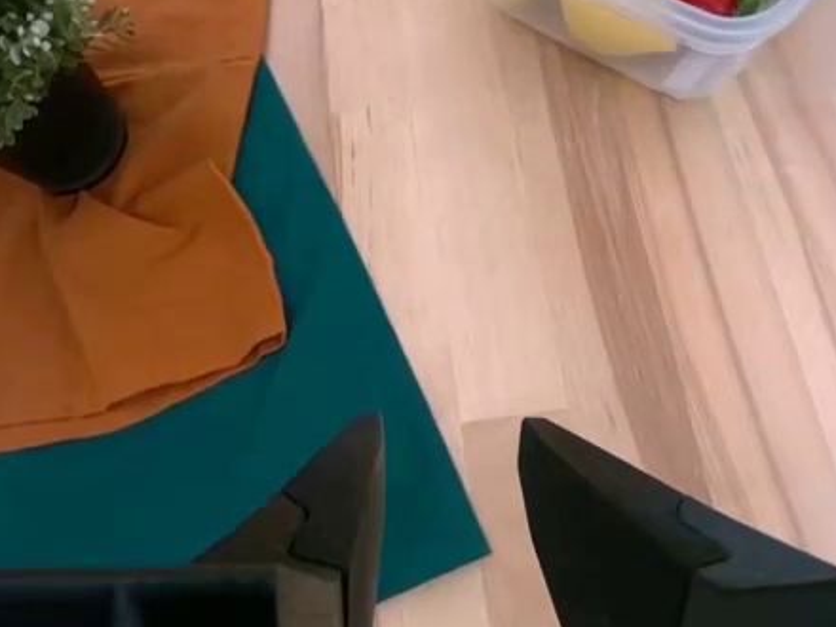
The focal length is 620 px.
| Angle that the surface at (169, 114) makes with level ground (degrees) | 5 |
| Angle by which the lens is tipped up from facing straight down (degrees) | 23 |
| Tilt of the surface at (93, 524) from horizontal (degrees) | 1 |
